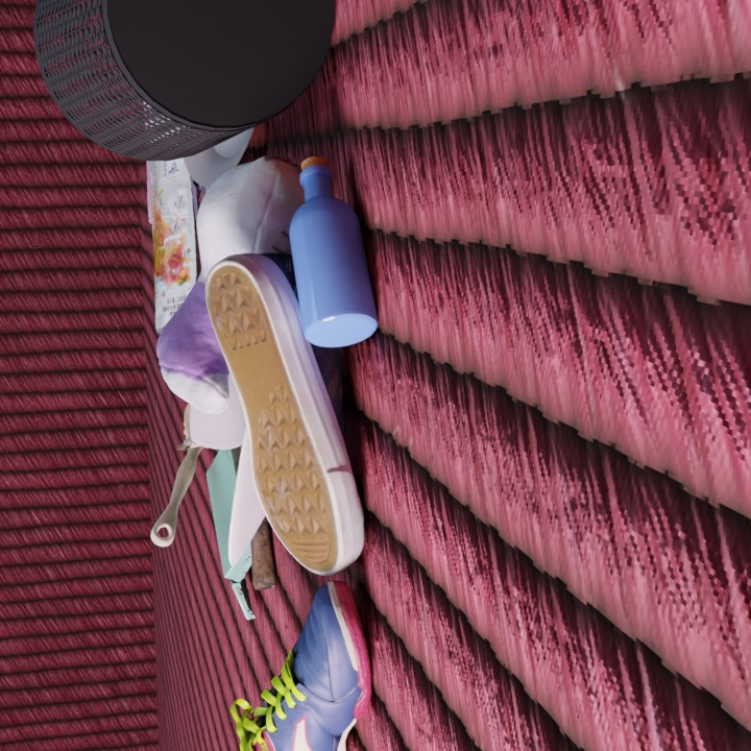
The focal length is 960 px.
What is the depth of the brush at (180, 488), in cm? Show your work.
Edges: (191, 407), (153, 543)
Real size across the view ~ 17.6 cm
Size in pixels = sqrt((191 - 153)**2 + (543 - 407)**2) = 141 px
Depth = focal length * real size / size in pixels = 960 * 17.6 / 141 = 119.8 cm
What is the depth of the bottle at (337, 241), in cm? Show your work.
Edges: (309, 157), (346, 347)
Real size across the view ~ 12.8 cm
Size in pixels = sqrt((346 - 309)**2 + (347 - 157)**2) = 194 px
Depth = focal length * real size / size in pixels = 960 * 12.8 / 194 = 63.3 cm
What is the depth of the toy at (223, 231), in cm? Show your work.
Edges: (265, 158), (189, 404)
Real size across the view ~ 20.3 cm
Size in pixels = sqrt((265 - 189)**2 + (404 - 158)**2) = 257 px
Depth = focal length * real size / size in pixels = 960 * 20.3 / 257 = 75.8 cm
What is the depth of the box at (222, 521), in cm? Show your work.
Edges: (224, 450), (245, 618)
Real size across the view ~ 20.3 cm
Size in pixels = sqrt((245 - 224)**2 + (618 - 450)**2) = 169 px
Depth = focal length * real size / size in pixels = 960 * 20.3 / 169 = 115.3 cm
